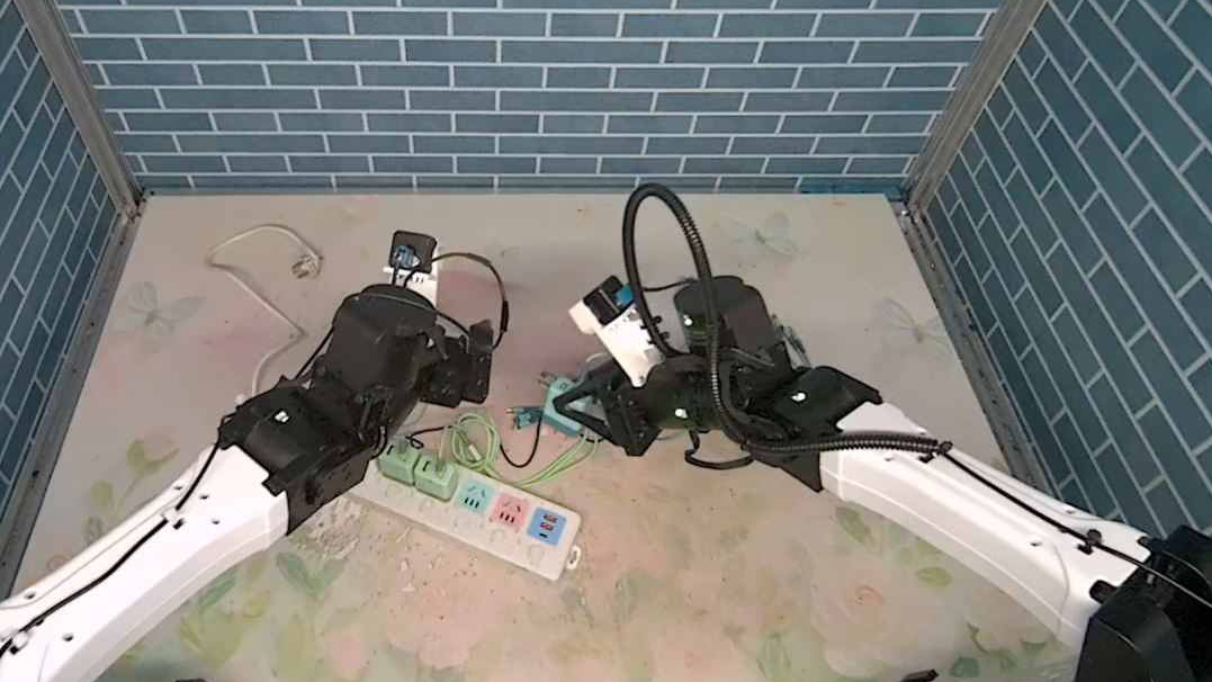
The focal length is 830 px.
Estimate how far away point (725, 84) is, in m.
1.14
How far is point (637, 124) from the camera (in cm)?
118.3
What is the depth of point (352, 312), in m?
0.56
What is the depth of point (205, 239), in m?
1.19
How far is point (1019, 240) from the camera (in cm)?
104.9
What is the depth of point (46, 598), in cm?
44.2
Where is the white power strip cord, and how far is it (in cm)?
(312, 259), 113.7 cm
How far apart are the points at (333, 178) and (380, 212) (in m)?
0.11
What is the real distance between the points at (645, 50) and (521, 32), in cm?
16.6
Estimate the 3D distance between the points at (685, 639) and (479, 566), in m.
0.22
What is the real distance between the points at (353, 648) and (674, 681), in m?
0.32
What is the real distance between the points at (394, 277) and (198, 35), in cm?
60.3
